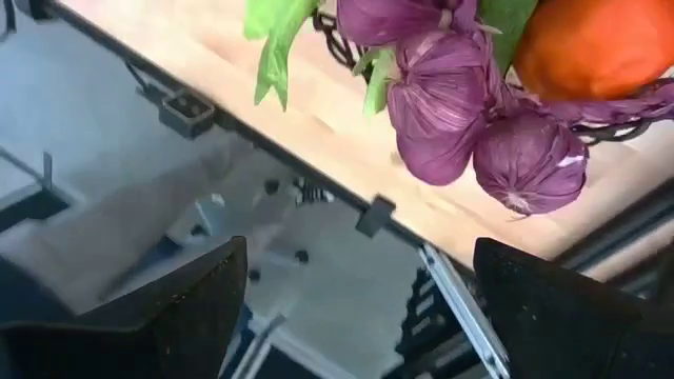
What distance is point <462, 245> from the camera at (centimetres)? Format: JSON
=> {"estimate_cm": 39}
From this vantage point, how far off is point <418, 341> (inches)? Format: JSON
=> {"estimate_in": 20}
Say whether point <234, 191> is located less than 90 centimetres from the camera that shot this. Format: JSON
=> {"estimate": false}
